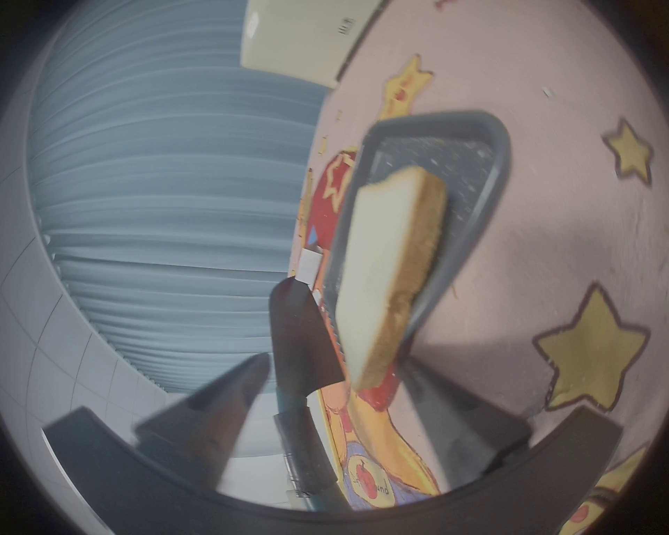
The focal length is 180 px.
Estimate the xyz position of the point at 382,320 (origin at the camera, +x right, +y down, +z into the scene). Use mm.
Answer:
(19, 22, 71)

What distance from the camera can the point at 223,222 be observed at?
2.786 ft

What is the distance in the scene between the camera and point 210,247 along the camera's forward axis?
911 mm

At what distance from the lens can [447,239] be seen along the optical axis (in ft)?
0.209

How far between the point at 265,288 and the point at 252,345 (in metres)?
0.856

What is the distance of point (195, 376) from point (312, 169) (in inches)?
118.07

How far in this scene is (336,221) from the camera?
0.193 metres

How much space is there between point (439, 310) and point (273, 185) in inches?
35.49

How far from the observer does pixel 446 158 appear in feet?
0.206

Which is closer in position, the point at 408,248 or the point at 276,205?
the point at 408,248

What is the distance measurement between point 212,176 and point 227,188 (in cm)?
9.3

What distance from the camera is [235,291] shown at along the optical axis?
112.7 centimetres

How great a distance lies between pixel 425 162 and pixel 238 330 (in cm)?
173.6

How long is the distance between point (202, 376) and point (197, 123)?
2.817 m

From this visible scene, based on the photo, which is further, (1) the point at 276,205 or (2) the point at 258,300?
(2) the point at 258,300

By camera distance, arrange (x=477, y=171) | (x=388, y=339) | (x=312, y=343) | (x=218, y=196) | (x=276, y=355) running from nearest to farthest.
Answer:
(x=477, y=171) → (x=388, y=339) → (x=276, y=355) → (x=312, y=343) → (x=218, y=196)

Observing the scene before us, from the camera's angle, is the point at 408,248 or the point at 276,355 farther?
the point at 276,355

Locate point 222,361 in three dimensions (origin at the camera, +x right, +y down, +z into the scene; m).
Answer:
(-1.288, 1.081, 1.731)

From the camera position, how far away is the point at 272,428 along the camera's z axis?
8.381 ft

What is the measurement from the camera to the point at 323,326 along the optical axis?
200mm

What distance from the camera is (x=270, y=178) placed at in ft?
2.535

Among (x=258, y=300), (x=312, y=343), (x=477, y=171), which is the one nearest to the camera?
(x=477, y=171)

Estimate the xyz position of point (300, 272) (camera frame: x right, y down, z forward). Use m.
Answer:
(-0.047, 0.007, 0.244)
